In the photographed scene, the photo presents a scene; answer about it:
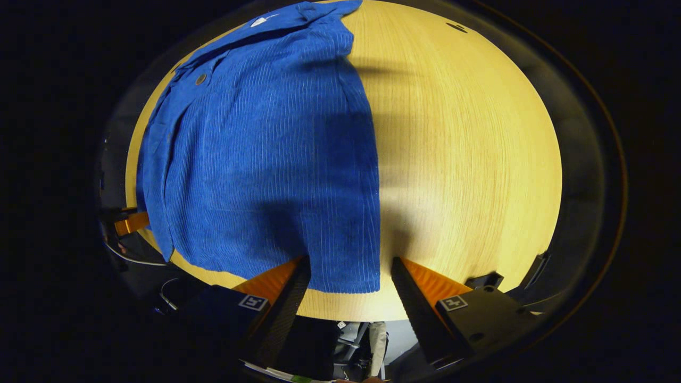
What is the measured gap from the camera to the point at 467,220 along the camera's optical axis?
0.128 metres

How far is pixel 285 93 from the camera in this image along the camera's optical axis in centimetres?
11.6

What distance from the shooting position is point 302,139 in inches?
4.82

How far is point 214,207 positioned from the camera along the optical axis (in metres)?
0.139

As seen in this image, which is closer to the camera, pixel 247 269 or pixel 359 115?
pixel 359 115

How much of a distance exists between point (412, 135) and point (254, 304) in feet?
0.551

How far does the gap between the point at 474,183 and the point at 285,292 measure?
181 mm

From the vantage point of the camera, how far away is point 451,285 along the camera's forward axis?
8.2 centimetres

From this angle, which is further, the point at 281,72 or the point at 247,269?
the point at 247,269

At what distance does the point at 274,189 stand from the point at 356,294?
0.487ft

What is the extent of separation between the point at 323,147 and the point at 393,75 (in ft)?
0.356

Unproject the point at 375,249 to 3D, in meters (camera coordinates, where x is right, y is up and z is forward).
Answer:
(0.028, -0.051, 0.134)

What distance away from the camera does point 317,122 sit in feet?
0.394

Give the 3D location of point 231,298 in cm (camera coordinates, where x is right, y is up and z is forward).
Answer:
(-6.0, -6.3, 6.2)

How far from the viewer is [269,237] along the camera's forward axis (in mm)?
138

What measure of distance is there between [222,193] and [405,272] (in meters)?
0.180

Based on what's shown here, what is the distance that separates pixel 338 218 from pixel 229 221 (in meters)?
0.108

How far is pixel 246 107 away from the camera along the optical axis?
12.0cm

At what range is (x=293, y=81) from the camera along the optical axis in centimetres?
11.3

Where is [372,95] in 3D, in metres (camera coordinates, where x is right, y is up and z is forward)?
(0.026, 0.098, 0.121)

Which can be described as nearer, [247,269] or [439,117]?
[439,117]
